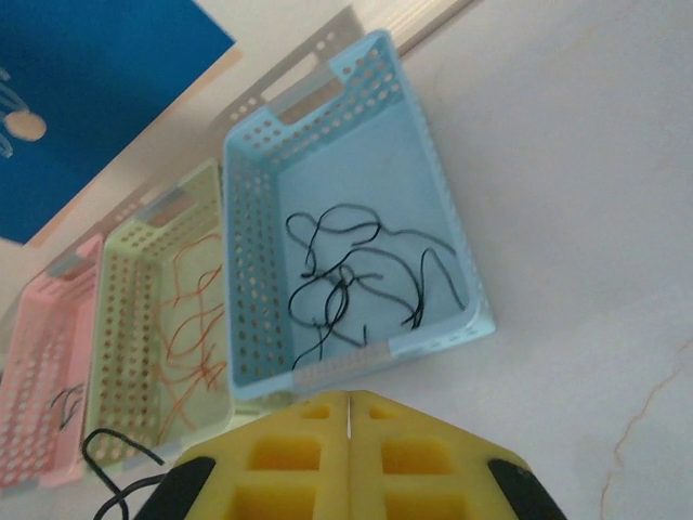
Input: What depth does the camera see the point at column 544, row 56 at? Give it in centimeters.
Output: Along the camera's viewing axis, the point at column 544, row 56 is 38.2 cm out.
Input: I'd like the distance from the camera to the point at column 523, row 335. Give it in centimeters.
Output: In this image, the depth of the point at column 523, row 335 is roughly 31.1 cm.
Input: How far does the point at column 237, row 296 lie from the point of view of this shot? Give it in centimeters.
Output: The point at column 237, row 296 lies at roughly 38.4 cm from the camera.
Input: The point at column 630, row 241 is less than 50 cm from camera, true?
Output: Yes.
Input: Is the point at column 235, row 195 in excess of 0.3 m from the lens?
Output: Yes.
